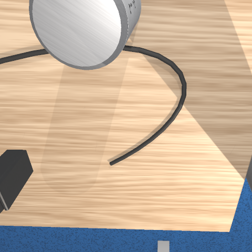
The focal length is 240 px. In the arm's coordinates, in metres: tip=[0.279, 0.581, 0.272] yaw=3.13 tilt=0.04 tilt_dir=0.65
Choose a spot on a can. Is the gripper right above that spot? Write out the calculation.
Can: pixel (84, 29)
Where the gripper would land: (160, 41)
Gap right in the picture ≈ -0.049 m
Gap up in the picture ≈ 0.034 m
Picture right, in the arm's axes = (cos(yaw), sin(yaw)) = (cos(3.13), sin(3.13)) = (-1.000, 0.012)
Picture up, in the arm's axes = (-sin(yaw), cos(yaw)) = (-0.012, -1.000)
Move = gap right * picture right + gap up * picture up = -0.049 * (-1.000, 0.012) + 0.034 * (-0.012, -1.000) = (0.049, -0.035) m
Goal = tip + move = (0.279, 0.581) + (0.049, -0.035) = (0.328, 0.546) m
Distance to move = sqrt(0.049^2 + (-0.035)^2) = 0.060 m
Lined up (within 0.02 m)? 0.060 >= 0.02, so no
